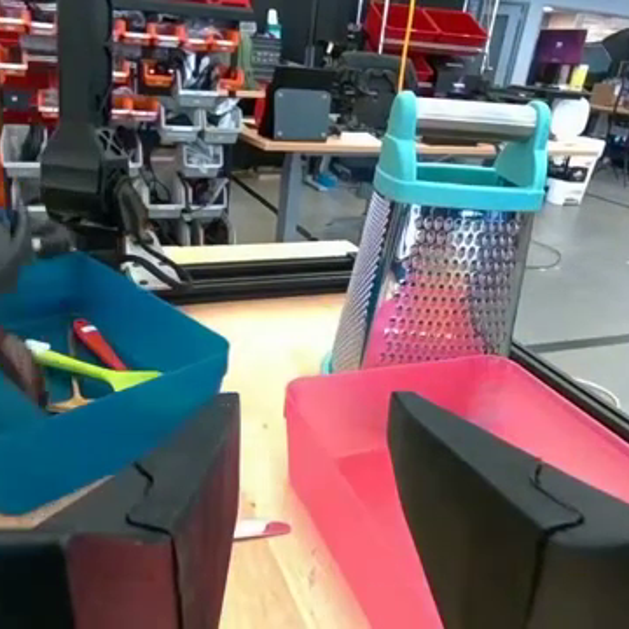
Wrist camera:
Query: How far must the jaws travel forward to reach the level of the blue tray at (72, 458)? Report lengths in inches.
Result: 7.7 in
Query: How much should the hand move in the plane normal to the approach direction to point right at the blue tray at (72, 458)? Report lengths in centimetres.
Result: left by 12.5 cm, down by 14.9 cm
